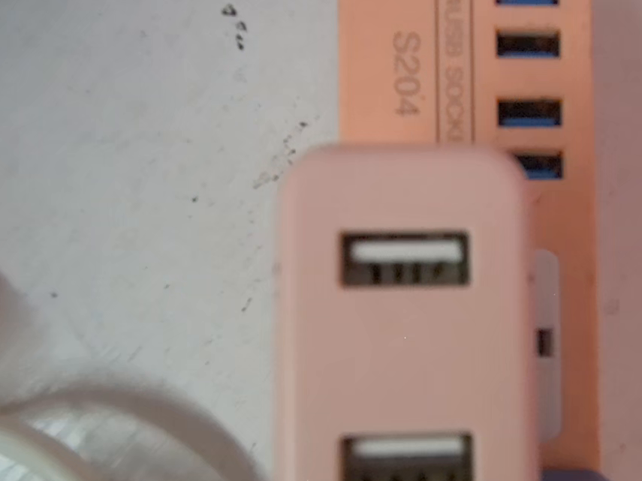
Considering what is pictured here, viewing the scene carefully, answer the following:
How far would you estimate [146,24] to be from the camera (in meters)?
0.152

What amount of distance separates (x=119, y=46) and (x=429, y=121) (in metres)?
0.089

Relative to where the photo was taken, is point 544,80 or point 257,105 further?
point 257,105

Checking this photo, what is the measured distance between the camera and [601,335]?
0.402 feet

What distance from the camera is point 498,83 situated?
103 millimetres

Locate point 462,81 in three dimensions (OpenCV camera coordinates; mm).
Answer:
(30, -31, 104)

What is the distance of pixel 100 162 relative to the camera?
0.492ft

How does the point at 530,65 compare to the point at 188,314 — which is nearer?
the point at 530,65

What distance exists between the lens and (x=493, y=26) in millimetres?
104

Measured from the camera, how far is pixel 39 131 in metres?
0.153

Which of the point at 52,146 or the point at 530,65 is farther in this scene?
the point at 52,146

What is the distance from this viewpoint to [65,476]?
5.16 inches

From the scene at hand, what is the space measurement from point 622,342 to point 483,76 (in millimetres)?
77

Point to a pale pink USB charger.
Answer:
[406,365]

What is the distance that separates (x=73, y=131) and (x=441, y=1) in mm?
99

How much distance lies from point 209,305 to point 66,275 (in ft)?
0.117

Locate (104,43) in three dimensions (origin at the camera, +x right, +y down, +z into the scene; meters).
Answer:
(-0.051, -0.046, 0.153)

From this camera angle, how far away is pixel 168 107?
148 millimetres
